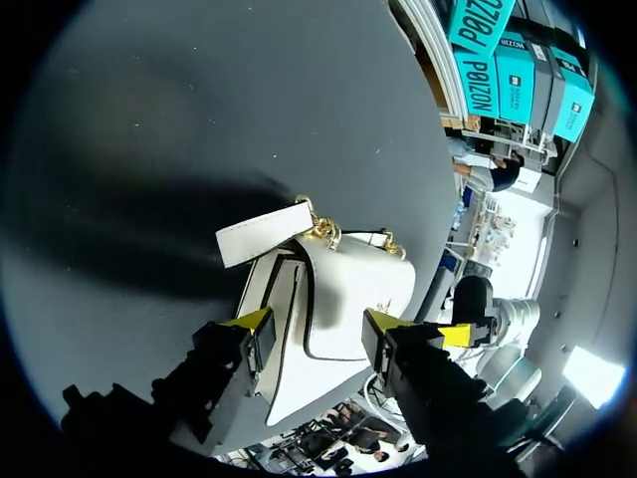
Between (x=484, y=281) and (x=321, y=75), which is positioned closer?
(x=321, y=75)

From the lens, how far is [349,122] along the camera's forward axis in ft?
0.517

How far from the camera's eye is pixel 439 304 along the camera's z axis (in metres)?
1.176

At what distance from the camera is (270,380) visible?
10.2 cm

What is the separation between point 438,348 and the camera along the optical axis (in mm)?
65

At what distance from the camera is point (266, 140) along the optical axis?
0.115 m

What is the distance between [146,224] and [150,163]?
0.100 ft

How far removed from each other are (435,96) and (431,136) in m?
0.706

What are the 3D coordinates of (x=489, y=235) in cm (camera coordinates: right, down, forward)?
(377.5, -4.0, 352.5)

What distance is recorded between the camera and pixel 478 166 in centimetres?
278.4

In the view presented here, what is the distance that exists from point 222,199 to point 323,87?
0.109m

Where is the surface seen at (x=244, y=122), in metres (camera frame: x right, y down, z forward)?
(-0.042, -0.065, 0.102)

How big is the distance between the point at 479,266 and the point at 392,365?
4778 millimetres

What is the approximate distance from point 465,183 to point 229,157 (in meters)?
4.655

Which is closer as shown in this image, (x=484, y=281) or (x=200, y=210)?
(x=200, y=210)

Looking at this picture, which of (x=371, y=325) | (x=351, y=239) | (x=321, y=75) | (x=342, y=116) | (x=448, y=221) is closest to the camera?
(x=371, y=325)

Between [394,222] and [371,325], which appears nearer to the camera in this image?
[371,325]

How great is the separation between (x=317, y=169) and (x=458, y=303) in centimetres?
30.0

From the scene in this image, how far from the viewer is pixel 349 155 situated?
17.0 cm

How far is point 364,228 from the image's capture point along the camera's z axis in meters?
0.218

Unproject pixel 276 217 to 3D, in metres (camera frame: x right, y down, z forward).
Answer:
(-0.021, -0.010, 0.102)

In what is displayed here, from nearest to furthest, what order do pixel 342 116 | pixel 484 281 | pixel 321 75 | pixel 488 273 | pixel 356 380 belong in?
pixel 321 75, pixel 342 116, pixel 484 281, pixel 356 380, pixel 488 273

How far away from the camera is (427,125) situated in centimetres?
27.7
